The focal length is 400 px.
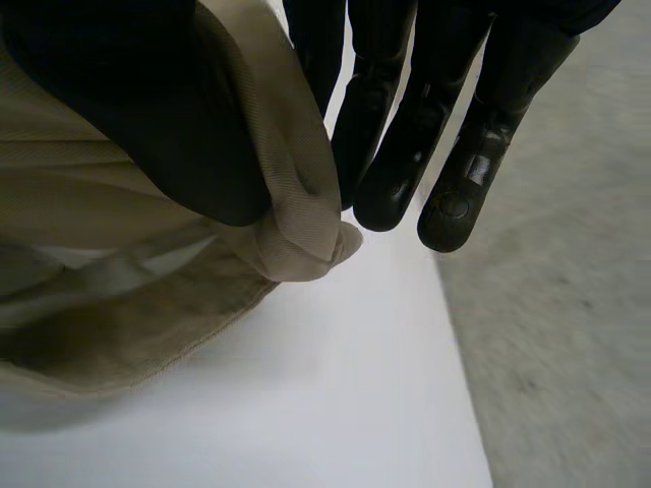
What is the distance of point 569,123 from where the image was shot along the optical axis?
55.4cm

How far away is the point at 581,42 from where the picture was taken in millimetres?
576

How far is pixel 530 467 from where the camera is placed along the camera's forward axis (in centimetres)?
46.8

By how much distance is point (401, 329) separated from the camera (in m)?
0.46

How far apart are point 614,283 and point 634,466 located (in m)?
0.19

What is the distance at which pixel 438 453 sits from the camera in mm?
423

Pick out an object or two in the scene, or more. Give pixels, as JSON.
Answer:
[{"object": "cloth", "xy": [122, 316]}]

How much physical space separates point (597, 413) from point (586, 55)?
48.0 cm

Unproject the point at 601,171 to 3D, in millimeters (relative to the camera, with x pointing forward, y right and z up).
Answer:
(513, 362, 90)

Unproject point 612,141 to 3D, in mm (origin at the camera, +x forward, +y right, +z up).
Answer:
(515, 378, 129)

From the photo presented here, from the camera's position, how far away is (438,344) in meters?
0.51

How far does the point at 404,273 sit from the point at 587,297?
22.2 cm

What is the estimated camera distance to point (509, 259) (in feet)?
1.80

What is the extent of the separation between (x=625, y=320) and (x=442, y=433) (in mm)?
246

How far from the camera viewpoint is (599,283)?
18.88 inches
